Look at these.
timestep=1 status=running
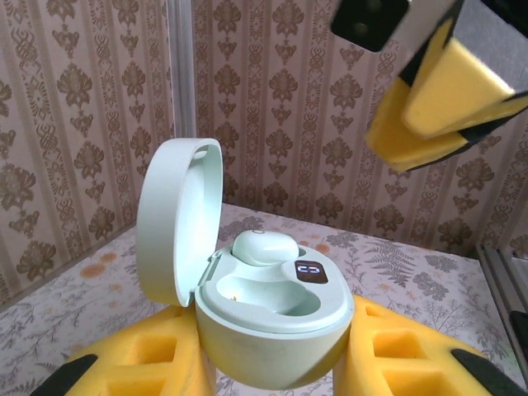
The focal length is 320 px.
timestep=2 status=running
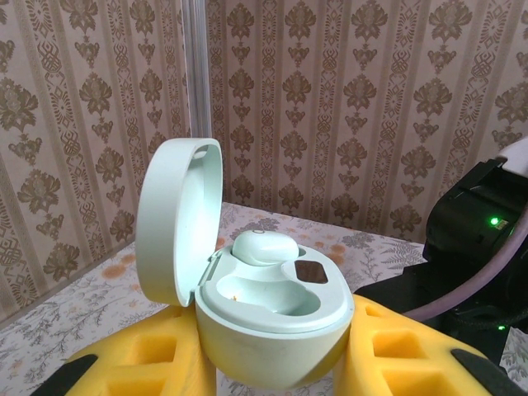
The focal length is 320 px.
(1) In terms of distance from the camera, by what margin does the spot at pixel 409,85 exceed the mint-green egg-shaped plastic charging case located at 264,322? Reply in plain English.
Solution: Seen from the camera, the spot at pixel 409,85 lies further off than the mint-green egg-shaped plastic charging case located at 264,322 by about 572mm.
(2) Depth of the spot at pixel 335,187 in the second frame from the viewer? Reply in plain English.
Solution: The spot at pixel 335,187 in the second frame is at a depth of 780mm.
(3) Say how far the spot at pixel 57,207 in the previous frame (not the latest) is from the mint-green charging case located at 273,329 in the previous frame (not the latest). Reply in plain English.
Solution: The vector from the spot at pixel 57,207 in the previous frame (not the latest) to the mint-green charging case located at 273,329 in the previous frame (not the latest) has a length of 624mm.
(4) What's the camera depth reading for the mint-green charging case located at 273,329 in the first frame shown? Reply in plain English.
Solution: The scene depth at the mint-green charging case located at 273,329 in the first frame shown is 62mm.
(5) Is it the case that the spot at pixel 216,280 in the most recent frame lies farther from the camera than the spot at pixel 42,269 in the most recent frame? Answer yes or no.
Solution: no
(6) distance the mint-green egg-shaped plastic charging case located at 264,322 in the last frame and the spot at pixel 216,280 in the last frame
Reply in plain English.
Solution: The distance separating the mint-green egg-shaped plastic charging case located at 264,322 in the last frame and the spot at pixel 216,280 in the last frame is roughly 20mm.
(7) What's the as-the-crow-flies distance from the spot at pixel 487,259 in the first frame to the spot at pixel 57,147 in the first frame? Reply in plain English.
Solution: The spot at pixel 487,259 in the first frame and the spot at pixel 57,147 in the first frame sit about 839mm from each other.
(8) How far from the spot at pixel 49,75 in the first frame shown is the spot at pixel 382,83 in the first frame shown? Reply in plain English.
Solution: As the crow flies, the spot at pixel 382,83 in the first frame shown to the spot at pixel 49,75 in the first frame shown is 598mm.
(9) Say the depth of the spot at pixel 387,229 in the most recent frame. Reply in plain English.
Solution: The spot at pixel 387,229 in the most recent frame lies at roughly 765mm from the camera.
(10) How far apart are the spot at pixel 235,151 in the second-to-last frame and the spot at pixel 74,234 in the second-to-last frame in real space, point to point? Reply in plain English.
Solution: Taking depth into account, the spot at pixel 235,151 in the second-to-last frame and the spot at pixel 74,234 in the second-to-last frame are 409mm apart.
